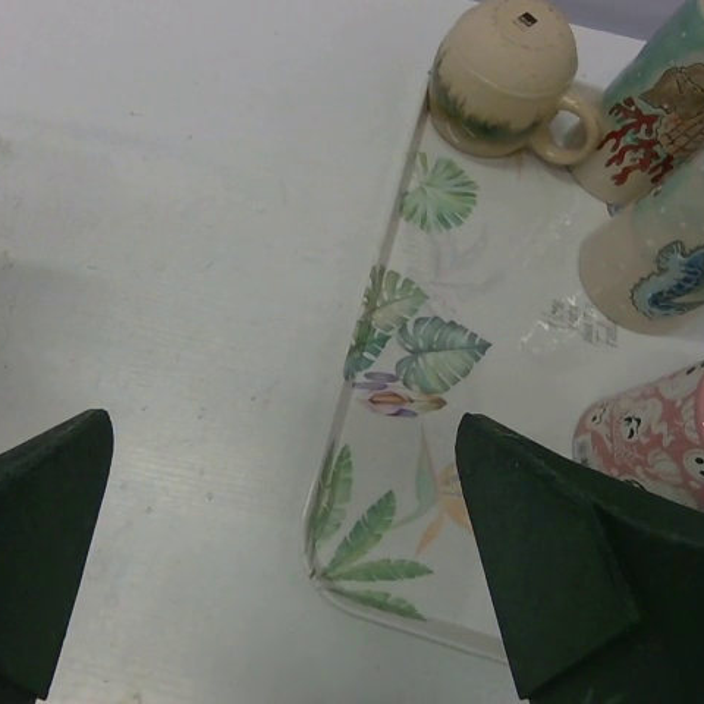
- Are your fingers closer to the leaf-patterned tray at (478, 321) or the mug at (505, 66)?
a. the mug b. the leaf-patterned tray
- b. the leaf-patterned tray
